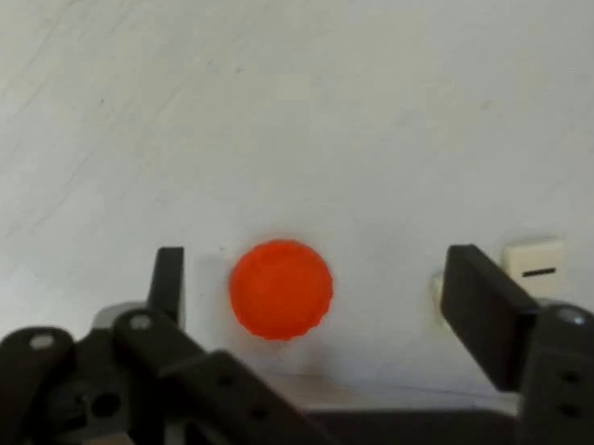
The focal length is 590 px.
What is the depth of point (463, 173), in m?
0.18
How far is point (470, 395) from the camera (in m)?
0.21
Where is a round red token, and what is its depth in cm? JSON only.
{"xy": [280, 282], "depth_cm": 18.1}
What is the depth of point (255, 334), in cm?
18.5
